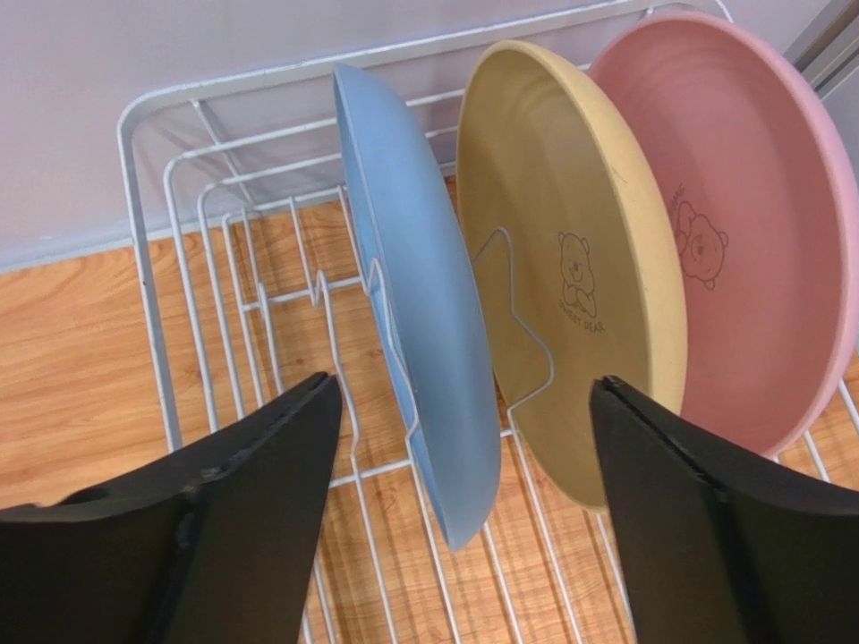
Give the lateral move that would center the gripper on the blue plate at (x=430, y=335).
Left by 0.9cm.
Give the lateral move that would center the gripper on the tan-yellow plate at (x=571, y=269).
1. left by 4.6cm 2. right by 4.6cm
2
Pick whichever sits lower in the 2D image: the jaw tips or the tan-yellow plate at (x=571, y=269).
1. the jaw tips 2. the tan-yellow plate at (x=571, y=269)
1
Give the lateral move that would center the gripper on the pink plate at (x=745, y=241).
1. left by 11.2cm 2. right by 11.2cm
2
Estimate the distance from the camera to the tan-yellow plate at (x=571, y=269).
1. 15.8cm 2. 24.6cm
2
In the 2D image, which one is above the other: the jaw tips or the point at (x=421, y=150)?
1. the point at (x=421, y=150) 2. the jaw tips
1
